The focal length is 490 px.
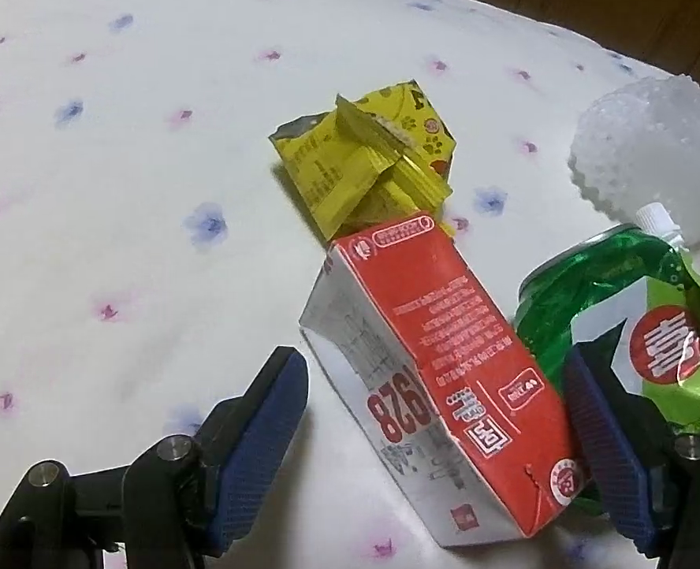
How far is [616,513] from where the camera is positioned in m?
0.072

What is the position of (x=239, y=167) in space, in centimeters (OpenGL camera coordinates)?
(-4.5, 4.5, -18.6)

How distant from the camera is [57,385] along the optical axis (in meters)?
0.137

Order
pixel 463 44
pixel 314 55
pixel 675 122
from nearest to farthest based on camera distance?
pixel 675 122 < pixel 314 55 < pixel 463 44

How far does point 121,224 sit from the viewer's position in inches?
6.57

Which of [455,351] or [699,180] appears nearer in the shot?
[455,351]

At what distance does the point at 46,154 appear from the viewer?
0.581 ft

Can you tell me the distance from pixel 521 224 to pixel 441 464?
116 mm

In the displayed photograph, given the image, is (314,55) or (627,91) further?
(314,55)

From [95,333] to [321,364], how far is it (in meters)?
0.077

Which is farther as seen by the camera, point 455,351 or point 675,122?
point 675,122

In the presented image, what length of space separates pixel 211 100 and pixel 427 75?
0.355ft

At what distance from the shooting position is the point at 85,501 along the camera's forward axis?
7.5 centimetres

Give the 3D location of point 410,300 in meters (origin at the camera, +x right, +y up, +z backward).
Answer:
(0.014, -0.004, -0.115)

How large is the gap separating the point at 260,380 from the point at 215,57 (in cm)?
17.4

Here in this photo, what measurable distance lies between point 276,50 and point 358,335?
168mm

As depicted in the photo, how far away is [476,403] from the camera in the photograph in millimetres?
105

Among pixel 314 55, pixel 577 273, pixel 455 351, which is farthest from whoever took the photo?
pixel 314 55

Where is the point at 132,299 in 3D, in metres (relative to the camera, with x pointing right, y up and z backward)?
(-0.074, -0.007, -0.154)

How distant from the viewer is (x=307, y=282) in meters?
0.166

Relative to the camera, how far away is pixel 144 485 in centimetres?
7.4

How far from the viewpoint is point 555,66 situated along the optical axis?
25.0cm

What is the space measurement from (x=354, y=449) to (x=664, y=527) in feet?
0.313
